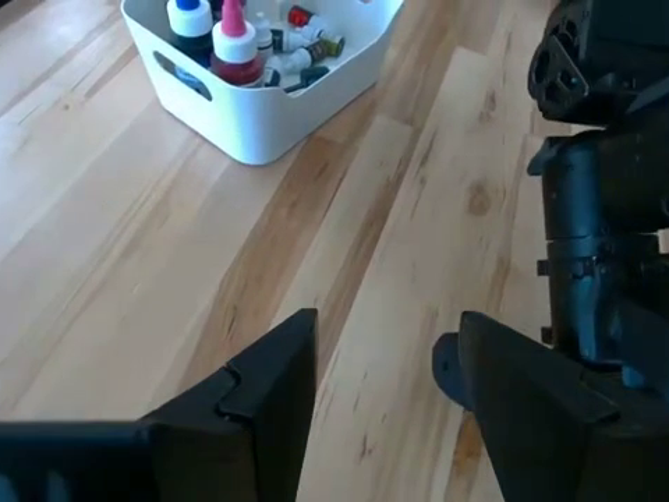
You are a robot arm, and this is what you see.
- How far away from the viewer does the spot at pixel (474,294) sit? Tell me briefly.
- Roughly 34.0 cm.
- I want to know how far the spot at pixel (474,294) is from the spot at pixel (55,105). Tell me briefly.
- Around 37.4 cm, point to point.
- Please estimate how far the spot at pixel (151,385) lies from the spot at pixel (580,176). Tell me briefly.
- About 26.6 cm, straight-line.
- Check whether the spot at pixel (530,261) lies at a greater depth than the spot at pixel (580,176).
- yes
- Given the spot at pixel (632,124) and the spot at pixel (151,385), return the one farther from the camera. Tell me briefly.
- The spot at pixel (151,385) is the more distant one.
